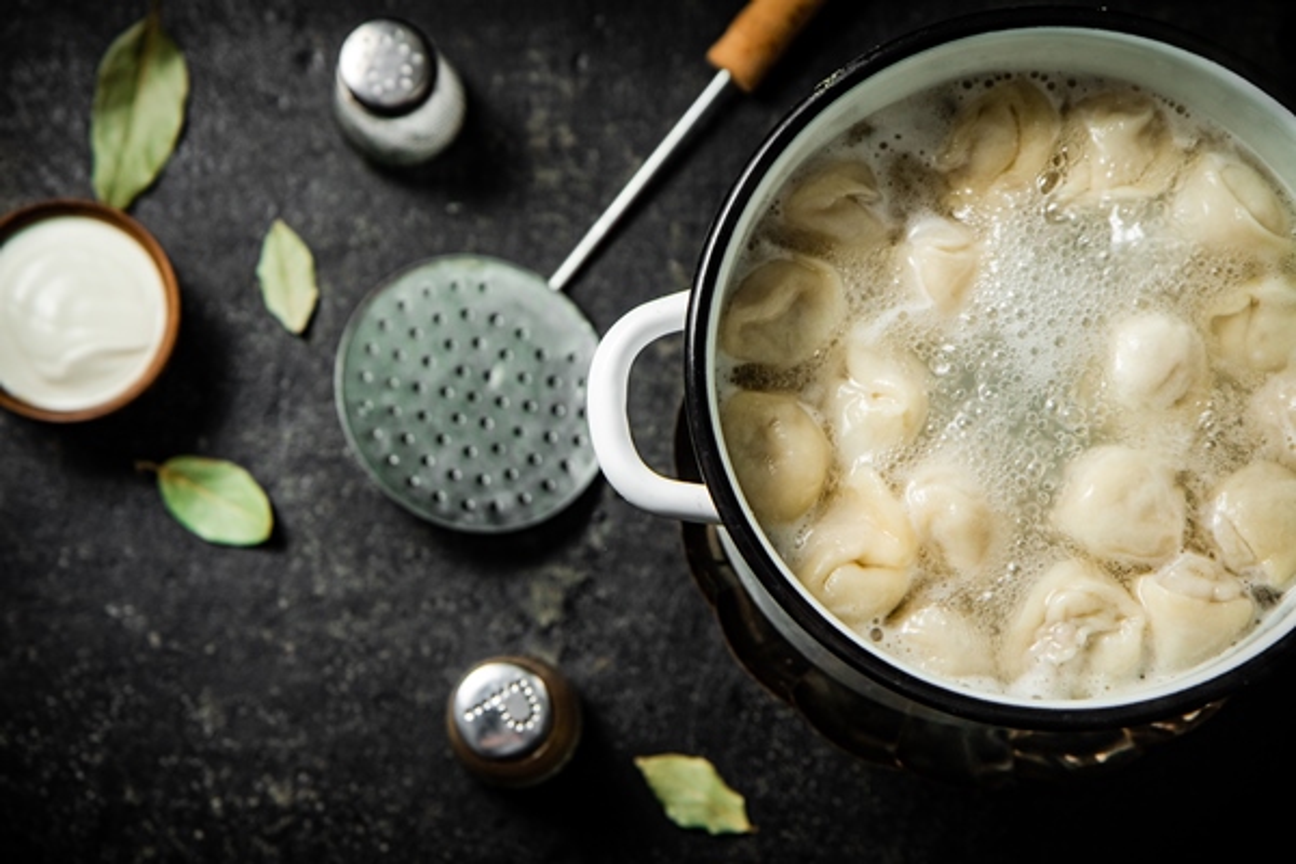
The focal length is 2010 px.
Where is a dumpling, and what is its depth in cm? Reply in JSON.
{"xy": [858, 551], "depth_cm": 60.2}
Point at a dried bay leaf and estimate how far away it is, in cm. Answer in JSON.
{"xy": [214, 500], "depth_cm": 77.7}
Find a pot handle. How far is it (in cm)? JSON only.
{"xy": [618, 420], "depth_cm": 57.6}
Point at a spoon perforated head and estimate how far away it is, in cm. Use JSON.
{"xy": [469, 394], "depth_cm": 76.2}
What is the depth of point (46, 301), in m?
0.76
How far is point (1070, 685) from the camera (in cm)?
60.6
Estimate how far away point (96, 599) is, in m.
0.78
